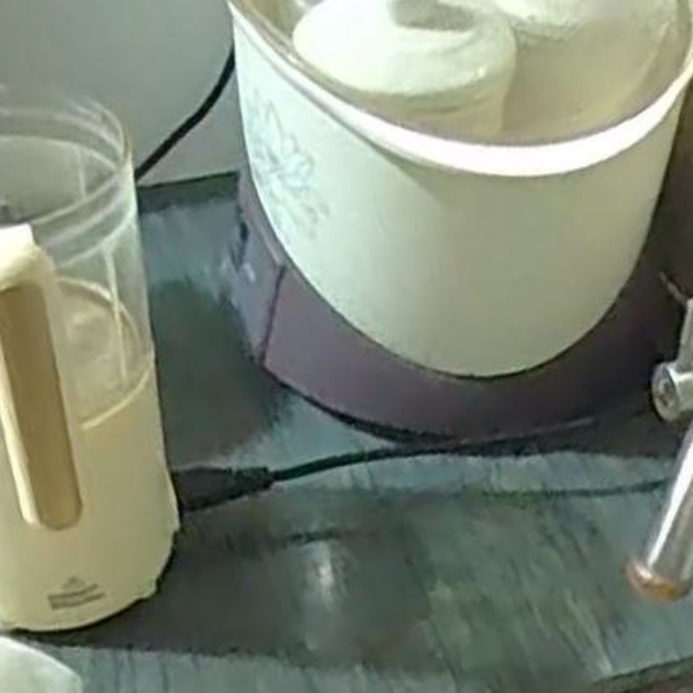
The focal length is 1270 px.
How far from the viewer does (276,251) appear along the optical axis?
701mm

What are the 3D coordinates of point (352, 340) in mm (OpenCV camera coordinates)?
(4, -3, 715)

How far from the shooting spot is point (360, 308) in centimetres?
69.1

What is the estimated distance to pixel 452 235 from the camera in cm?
63.8

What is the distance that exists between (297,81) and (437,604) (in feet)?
0.872

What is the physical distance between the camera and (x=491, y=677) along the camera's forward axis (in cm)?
59.1

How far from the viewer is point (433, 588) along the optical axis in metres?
0.638

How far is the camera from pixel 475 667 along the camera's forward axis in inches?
23.65

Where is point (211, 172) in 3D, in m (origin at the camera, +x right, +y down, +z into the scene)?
(-0.097, -0.126, 0.927)

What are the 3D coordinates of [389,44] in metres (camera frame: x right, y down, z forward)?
(0.021, -0.145, 0.606)

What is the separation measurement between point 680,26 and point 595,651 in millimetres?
308

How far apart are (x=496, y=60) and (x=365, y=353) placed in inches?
7.56

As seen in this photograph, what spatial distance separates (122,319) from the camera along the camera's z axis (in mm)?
570

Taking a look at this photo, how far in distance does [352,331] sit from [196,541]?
0.146 m

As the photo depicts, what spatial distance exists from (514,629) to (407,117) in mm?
251

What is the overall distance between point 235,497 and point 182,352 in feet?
0.537

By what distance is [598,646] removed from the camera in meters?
0.602

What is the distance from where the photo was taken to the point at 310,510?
0.670 meters
